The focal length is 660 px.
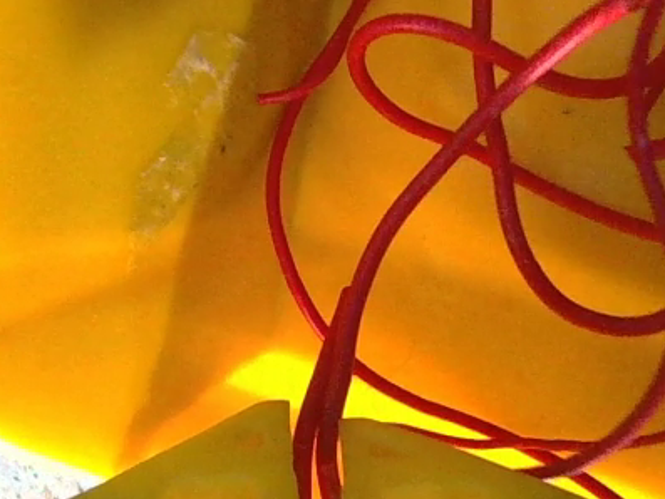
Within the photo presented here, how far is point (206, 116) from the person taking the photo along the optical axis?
0.100m

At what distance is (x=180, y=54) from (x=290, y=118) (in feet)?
0.112

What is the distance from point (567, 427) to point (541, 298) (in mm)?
26

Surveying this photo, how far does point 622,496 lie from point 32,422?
9.8 cm

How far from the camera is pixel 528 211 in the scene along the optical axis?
0.388 ft

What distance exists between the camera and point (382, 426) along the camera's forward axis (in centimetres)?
8.5

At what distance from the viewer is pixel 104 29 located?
0.078 metres

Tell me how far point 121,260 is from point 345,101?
0.183ft

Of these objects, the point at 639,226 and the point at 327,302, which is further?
the point at 327,302

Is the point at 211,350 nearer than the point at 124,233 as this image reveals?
No

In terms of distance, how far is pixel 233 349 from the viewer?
0.130m

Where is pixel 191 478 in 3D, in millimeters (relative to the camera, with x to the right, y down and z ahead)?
(-15, 25, 73)

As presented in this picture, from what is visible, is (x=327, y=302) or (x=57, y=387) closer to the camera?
(x=57, y=387)

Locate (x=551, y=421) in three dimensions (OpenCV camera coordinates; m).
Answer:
(0.040, 0.031, 0.123)

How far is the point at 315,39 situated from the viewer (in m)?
0.121

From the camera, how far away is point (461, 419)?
0.129m

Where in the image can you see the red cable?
[515,94]

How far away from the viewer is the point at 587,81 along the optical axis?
10.7cm
